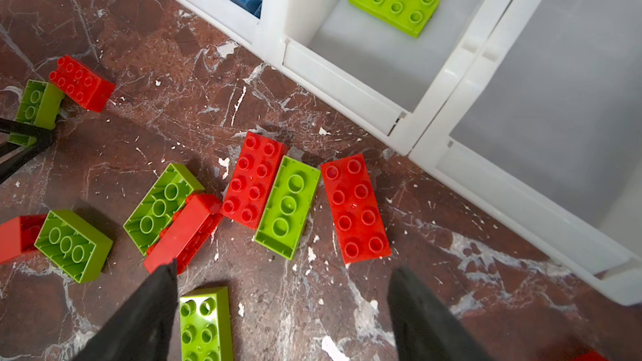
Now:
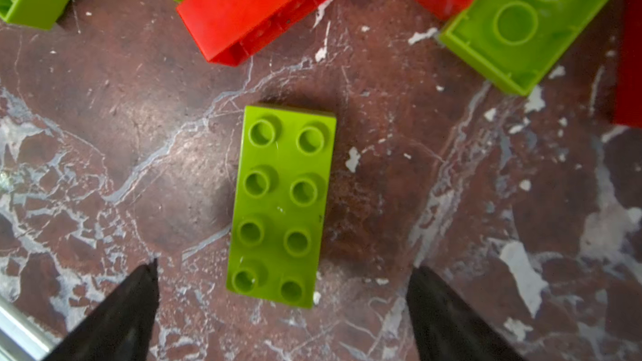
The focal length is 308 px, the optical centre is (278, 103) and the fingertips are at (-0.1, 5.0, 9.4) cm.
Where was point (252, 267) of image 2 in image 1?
out of view
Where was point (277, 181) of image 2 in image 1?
[195, 333]
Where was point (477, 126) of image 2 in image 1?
[290, 275]
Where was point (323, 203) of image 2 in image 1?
[217, 340]
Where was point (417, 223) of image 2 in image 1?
[278, 339]
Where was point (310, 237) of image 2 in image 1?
out of view
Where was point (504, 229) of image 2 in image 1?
[319, 330]
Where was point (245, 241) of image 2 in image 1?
out of view
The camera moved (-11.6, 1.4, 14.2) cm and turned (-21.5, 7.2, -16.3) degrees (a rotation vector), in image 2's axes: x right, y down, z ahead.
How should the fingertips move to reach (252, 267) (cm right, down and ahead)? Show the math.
Match in image 1: out of view, so can't triangulate
Depth ≈ 10.5 cm
Right of the camera ≈ -0.9 cm
Down from the camera ≈ 5.2 cm
From the fingertips = (right, down, depth) - fingertips = (-0.9, 5.2, 10.5) - (-0.1, 5.0, 9.4) = (-0.8, 0.2, 1.1) cm
Between the fingers? maybe
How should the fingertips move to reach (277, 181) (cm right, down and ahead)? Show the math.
Match in image 1: (195, 333)
Lens distortion: small
Corrected for the turn = (195, 333) rotated by (21.5, -7.2, 16.3) degrees = (129, 163)
Parallax in x = 129 - 277 = -148 px
Pixels from centre = 129 - 278 = -149 px
Depth = (focal length · move right - pixels from centre · move ahead) / parallax = (308 · (-11.6) - (-149) · 14.2) / (-148) = (-3572.8 - (-2115.8)) / (-148) = -1457 / (-148) = 9.8 cm
Right of the camera ≈ 0.0 cm
Down from the camera ≈ 2.3 cm
From the fingertips = (right, down, depth) - fingertips = (0.0, 2.3, 9.8) - (-0.1, 5.0, 9.4) = (0.1, -2.7, 0.4) cm
Between the fingers? no
